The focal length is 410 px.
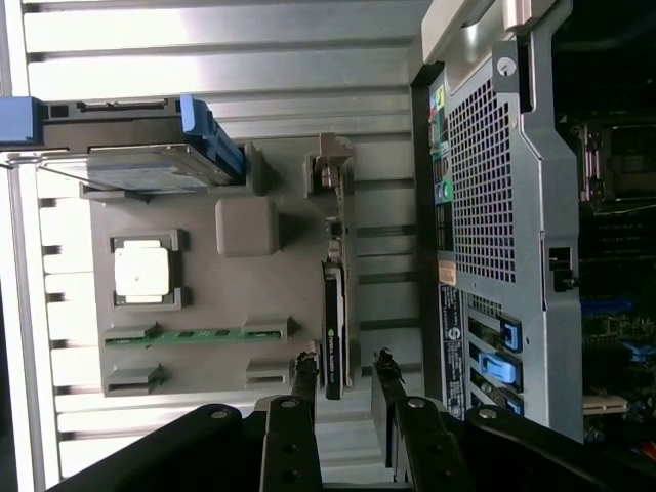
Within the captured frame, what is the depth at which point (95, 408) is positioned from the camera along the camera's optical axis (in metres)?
0.34

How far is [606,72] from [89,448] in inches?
21.13

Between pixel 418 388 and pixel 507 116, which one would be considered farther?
pixel 418 388

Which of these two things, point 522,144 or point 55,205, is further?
point 55,205

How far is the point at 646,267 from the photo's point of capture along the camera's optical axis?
332 millimetres

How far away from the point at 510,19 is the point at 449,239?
150mm

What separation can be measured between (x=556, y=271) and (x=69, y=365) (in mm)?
373

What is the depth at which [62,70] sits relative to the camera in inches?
13.18

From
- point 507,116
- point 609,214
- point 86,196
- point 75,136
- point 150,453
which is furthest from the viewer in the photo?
point 609,214

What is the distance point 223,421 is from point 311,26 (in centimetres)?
33.2

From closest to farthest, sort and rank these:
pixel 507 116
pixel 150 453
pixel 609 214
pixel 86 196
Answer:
pixel 150 453 → pixel 507 116 → pixel 86 196 → pixel 609 214

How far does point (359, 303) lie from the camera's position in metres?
0.35

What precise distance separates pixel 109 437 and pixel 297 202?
26.1 cm

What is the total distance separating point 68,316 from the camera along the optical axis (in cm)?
34.0

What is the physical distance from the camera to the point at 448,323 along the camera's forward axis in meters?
0.33

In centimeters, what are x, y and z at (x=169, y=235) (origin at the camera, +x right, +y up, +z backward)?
(-12.6, 1.2, -32.3)

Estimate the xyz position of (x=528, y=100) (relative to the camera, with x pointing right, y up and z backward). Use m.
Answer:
(0.097, 0.072, -0.192)

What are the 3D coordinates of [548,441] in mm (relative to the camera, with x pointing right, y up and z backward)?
(49, -42, -88)

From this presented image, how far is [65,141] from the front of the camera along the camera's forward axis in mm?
183

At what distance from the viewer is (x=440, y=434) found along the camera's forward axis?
9.1 centimetres

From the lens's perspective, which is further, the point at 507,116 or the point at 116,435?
the point at 116,435

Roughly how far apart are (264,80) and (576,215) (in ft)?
0.86

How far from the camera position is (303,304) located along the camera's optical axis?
339mm
